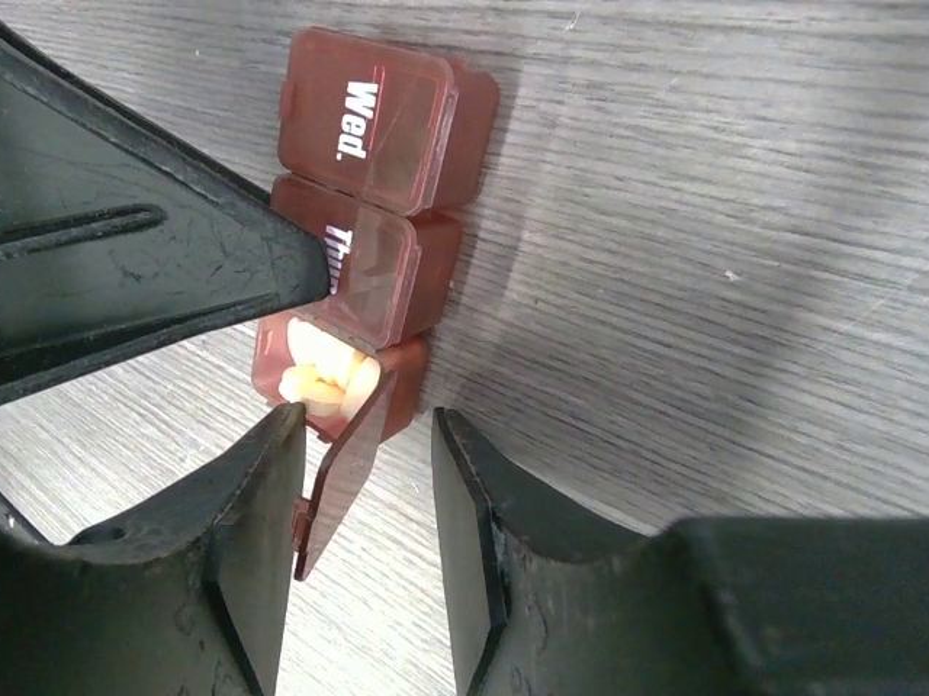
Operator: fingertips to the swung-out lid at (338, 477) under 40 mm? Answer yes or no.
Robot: yes
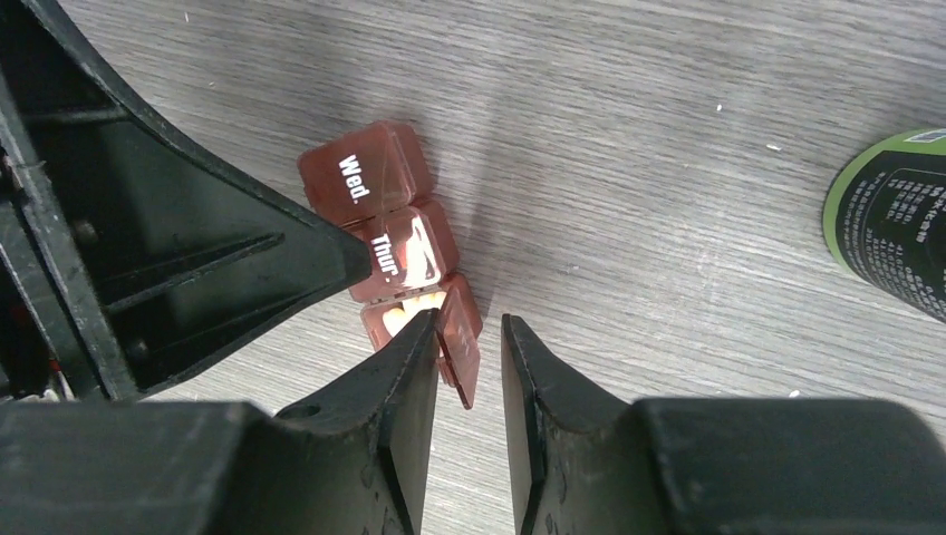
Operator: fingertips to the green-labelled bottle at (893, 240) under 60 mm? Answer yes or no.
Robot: no
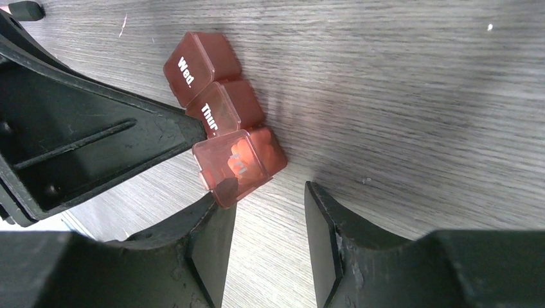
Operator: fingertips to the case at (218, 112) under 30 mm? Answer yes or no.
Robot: no
